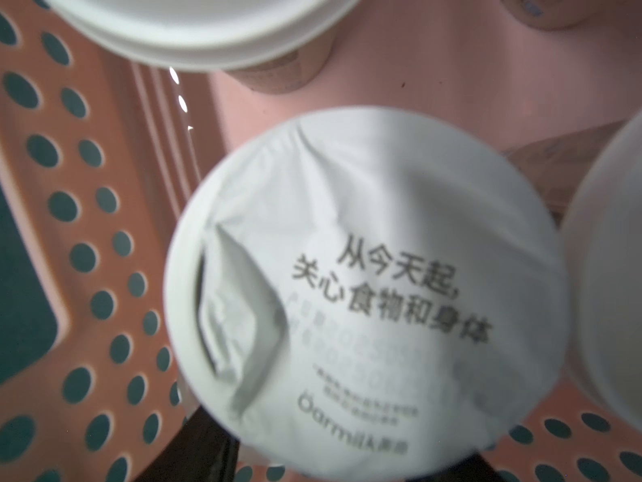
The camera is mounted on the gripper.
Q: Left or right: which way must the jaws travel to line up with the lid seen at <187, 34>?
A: Left.
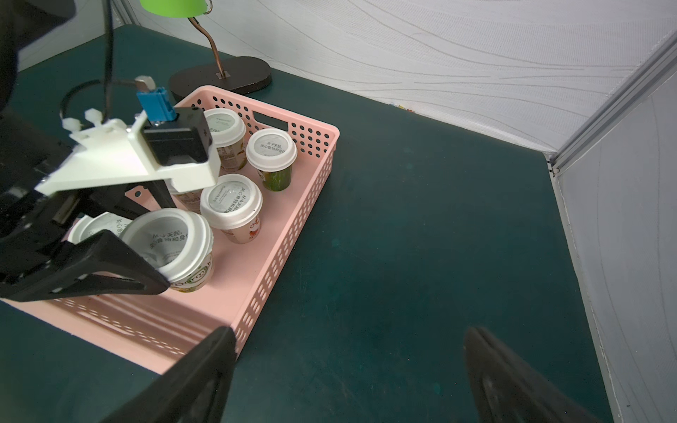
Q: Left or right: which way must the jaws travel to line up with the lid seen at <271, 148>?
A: Left.
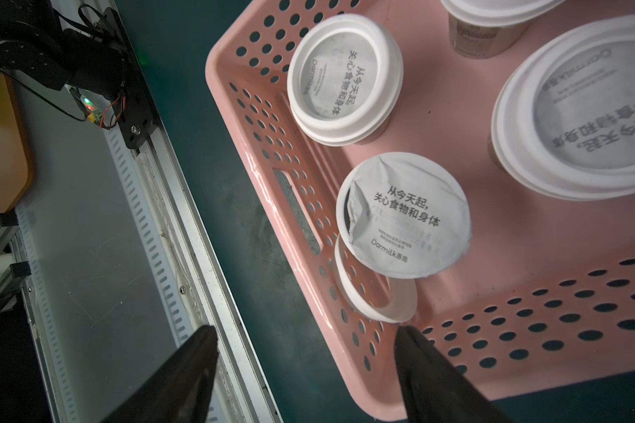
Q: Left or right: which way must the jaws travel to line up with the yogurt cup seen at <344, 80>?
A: Right.
